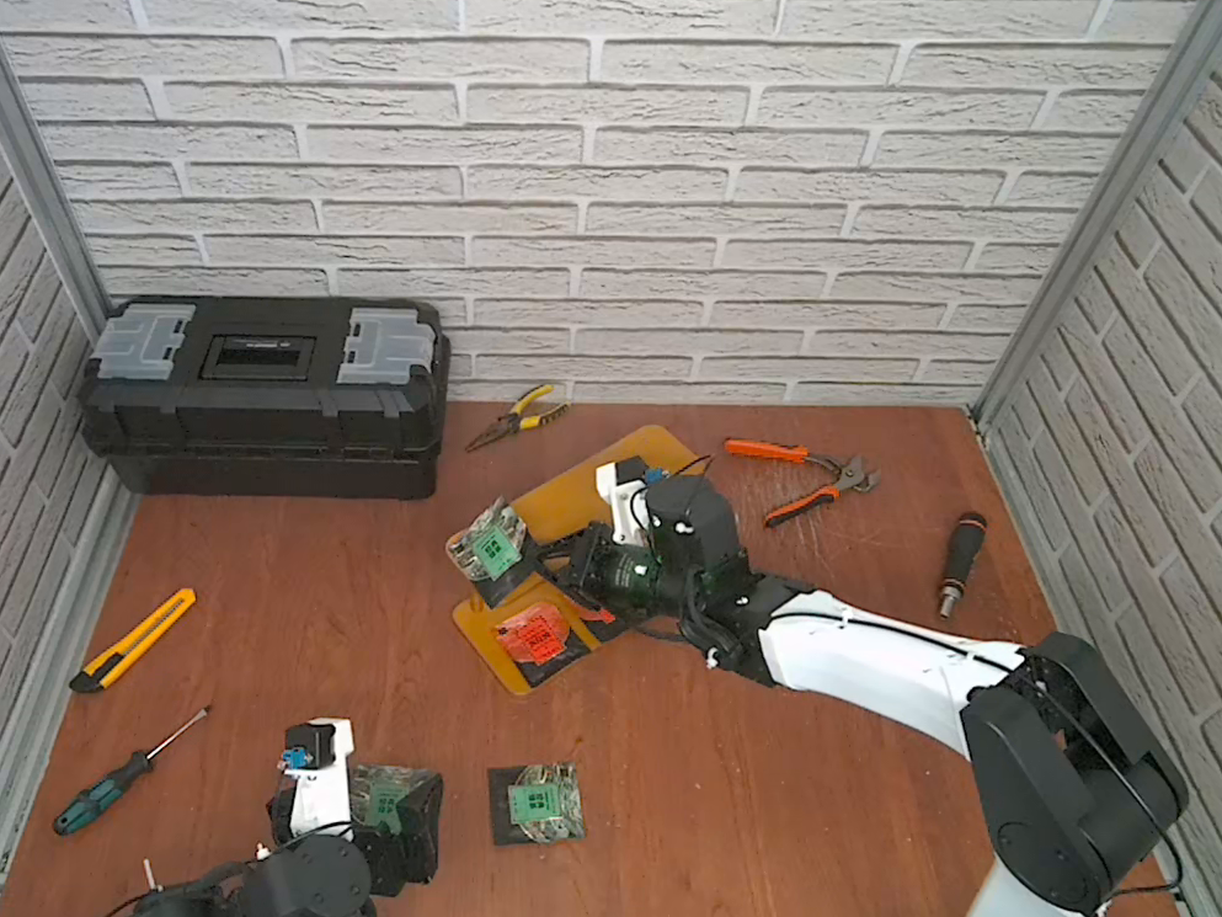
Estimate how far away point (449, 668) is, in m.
0.98
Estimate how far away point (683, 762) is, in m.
0.92
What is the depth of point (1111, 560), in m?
1.02
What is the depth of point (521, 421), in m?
1.20
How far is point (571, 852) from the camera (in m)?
0.86
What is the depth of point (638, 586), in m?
0.77
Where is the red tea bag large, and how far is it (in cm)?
(537, 638), 98.8 cm
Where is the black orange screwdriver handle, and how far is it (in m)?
(969, 531), 1.080 m
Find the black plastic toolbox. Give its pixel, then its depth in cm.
(229, 401), 99.7 cm
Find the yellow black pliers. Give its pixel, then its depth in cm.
(512, 421), 120.3 cm
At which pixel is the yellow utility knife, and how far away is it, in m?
(100, 672), 0.957 m
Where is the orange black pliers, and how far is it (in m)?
(854, 474), 1.145 m
